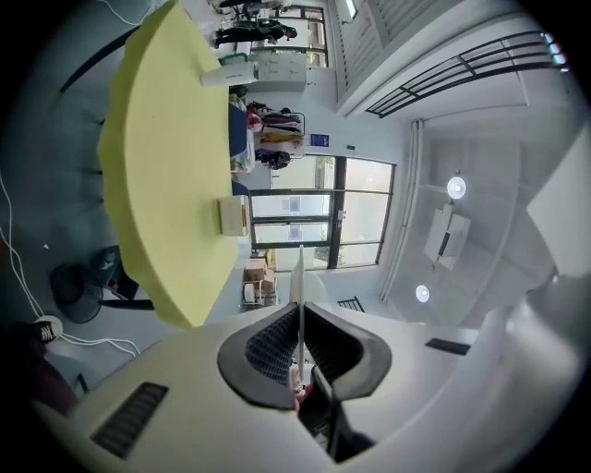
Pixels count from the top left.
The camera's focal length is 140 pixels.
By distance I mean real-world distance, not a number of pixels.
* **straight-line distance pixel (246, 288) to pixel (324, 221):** 2.81 metres
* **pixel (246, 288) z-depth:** 3.07 metres
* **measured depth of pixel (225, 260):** 0.73 metres
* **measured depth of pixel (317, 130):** 2.89 metres
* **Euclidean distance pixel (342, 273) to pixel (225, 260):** 4.32 metres
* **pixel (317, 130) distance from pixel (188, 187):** 3.54 metres
